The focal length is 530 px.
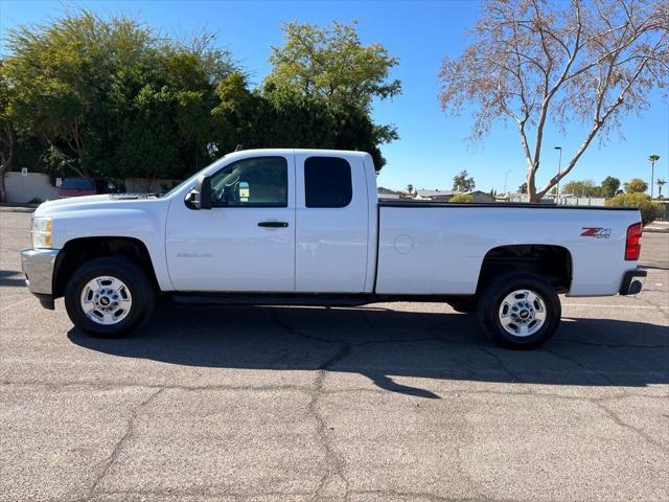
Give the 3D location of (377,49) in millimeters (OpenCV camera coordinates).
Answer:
(3026, -14037, 36812)

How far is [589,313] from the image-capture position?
26.4ft

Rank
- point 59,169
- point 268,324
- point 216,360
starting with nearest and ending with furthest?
point 216,360 → point 268,324 → point 59,169

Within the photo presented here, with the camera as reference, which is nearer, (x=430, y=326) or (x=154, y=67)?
(x=430, y=326)

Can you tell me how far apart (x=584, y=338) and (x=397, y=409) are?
11.7ft

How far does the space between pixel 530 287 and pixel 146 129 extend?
25908 millimetres

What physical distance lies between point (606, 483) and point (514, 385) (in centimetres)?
159

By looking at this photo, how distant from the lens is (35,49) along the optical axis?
31.5 metres

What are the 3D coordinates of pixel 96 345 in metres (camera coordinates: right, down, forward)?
(-2.46, 0.98, 5.46)

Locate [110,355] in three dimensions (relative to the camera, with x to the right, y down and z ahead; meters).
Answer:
(-2.20, 1.02, 5.19)

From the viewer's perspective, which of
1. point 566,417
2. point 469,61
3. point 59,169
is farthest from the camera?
point 59,169

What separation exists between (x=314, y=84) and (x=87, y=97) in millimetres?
14915

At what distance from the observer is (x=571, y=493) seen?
10.1ft

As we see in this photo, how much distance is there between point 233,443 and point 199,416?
0.50 m

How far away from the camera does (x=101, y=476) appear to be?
10.1ft

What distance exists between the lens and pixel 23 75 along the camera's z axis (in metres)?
29.2

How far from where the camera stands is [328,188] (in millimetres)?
5699

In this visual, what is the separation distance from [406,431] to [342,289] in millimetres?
2168

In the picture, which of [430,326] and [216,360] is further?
[430,326]

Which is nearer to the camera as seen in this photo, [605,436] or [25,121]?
[605,436]

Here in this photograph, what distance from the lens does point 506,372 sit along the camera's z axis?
513 cm

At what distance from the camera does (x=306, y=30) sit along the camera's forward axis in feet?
120

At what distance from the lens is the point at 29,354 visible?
5.12 meters
